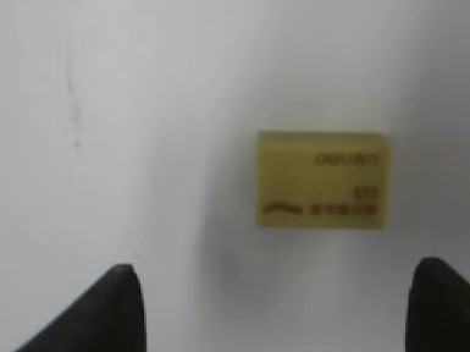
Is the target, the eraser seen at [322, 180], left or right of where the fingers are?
right
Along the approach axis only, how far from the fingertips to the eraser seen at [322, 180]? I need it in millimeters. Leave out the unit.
23
